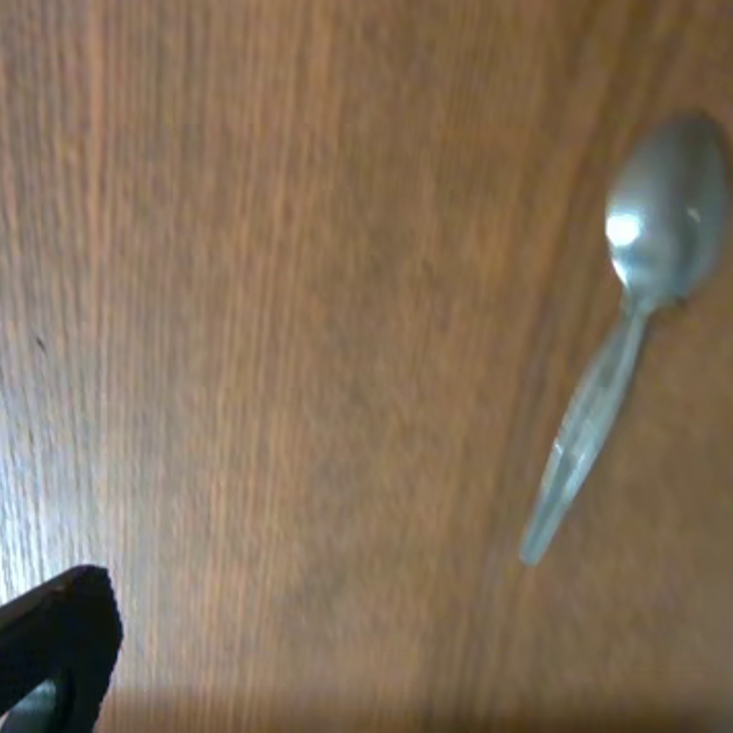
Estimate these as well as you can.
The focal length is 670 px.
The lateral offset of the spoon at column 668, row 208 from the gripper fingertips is 59 mm to the right.
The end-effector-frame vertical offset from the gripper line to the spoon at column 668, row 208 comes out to 33 mm up.
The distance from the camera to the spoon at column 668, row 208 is 169 mm.
